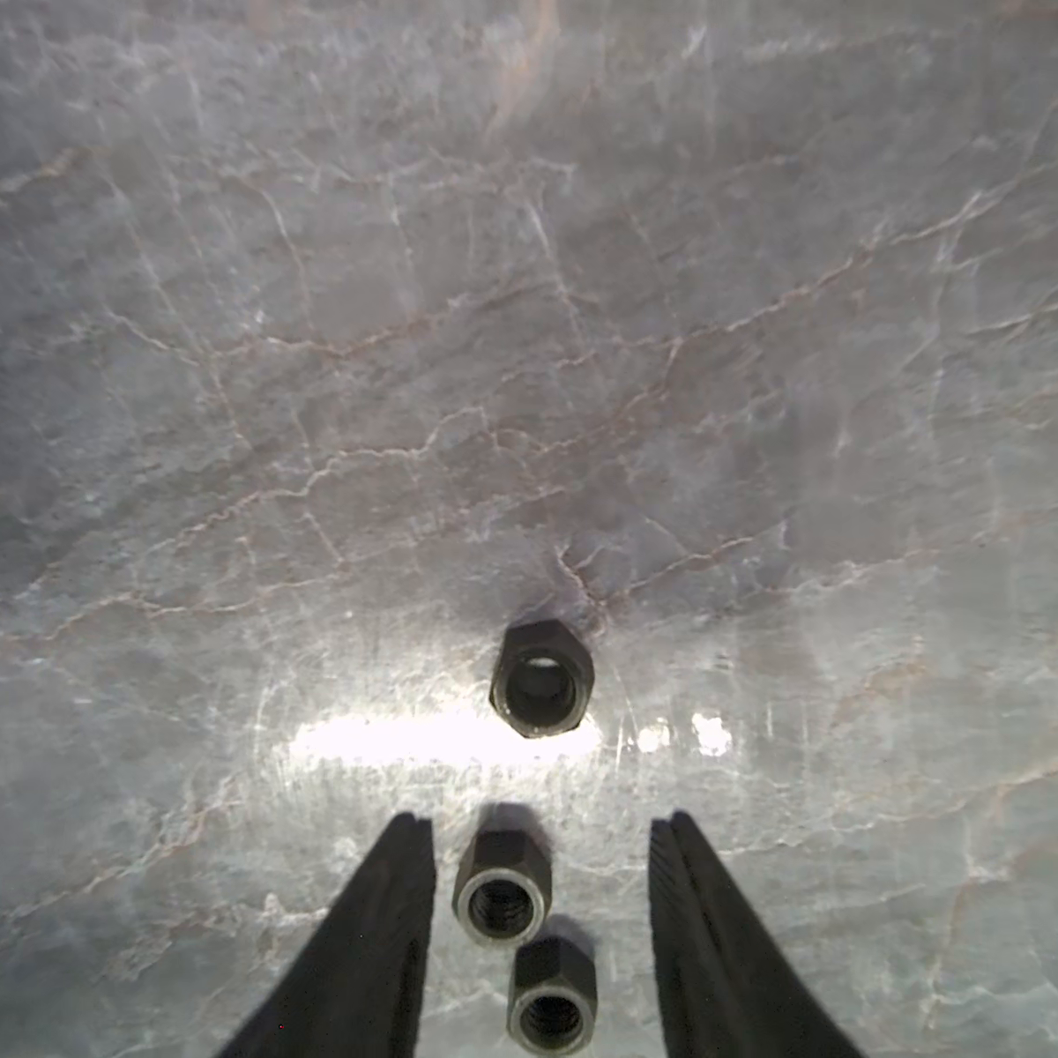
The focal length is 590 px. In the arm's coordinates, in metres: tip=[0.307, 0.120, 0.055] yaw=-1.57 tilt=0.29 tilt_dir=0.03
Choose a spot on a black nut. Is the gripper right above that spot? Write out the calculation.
Black nut: pixel (504, 883)
Going straight down, the gripper lands at: (537, 739)
Offset right in the image ~ -0.008 m
Offset up in the image ~ -0.040 m
Image right, in the arm's axes = (cos(yaw), sin(yaw)) = (cos(-1.57), sin(-1.57)) = (0.001, -1.000)
Image up, in the arm's axes = (-sin(yaw), cos(yaw)) = (1.000, 0.001)
Move = offset right * image right + offset up * image up = -0.008 * (0.001, -1.000) + (-0.040) * (1.000, 0.001) = (-0.040, 0.008) m
Goal = tip + move = (0.307, 0.120) + (-0.040, 0.008) = (0.267, 0.128) m
Length of the move = sqrt((-0.040)**2 + 0.008**2) = 0.041 m
Lined up (within 0.02 m)? 0.041 >= 0.02, so no
